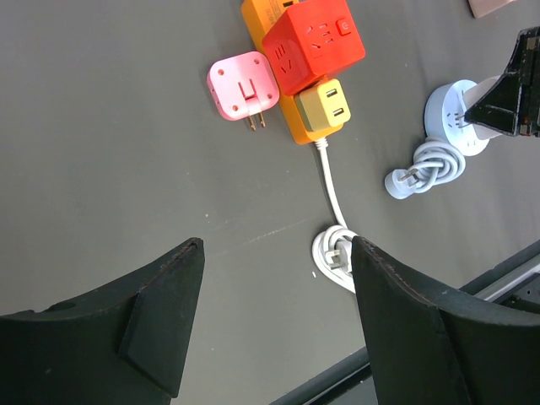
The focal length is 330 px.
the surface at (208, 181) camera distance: 13 in
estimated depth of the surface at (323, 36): 11 in
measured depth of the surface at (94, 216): 11 in
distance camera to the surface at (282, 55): 12 in
